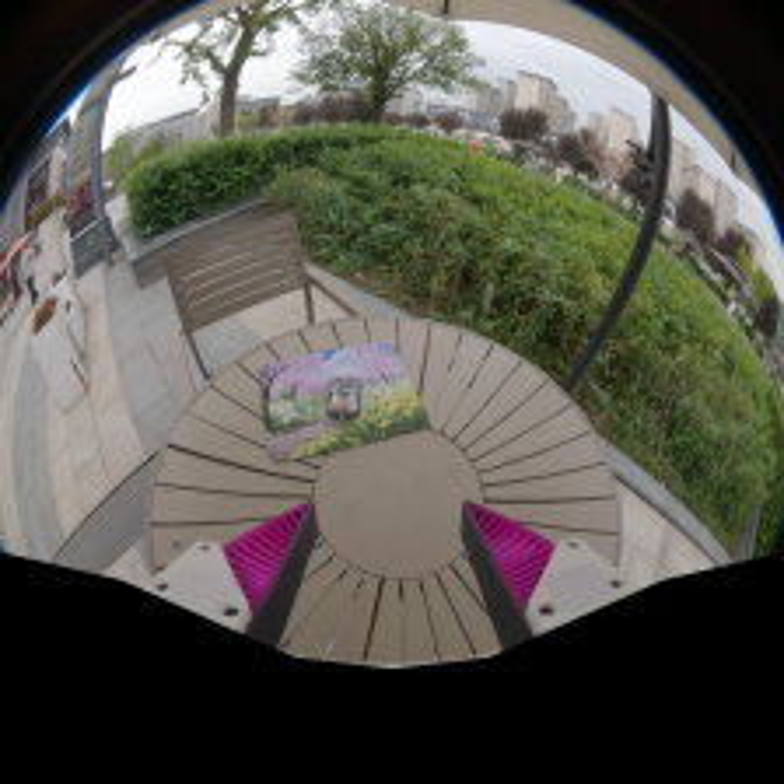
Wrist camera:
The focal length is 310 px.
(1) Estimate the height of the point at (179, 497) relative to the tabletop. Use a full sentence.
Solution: Measured up from the tabletop, the point at (179, 497) is at 0.0 inches.
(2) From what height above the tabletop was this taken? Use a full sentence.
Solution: The lens's height over the tabletop is 16.7 inches.
